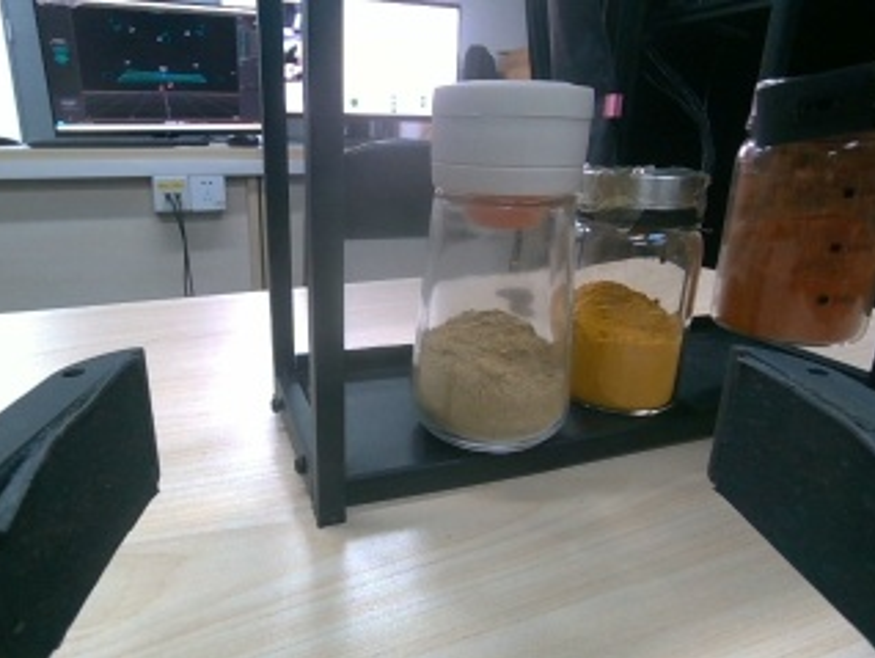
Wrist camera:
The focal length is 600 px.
Horizontal move in the image needed to bring the white-capped jar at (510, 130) to the monitor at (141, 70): left.
In terms of distance from the viewer, the white-capped jar is, compared with the monitor, closer.
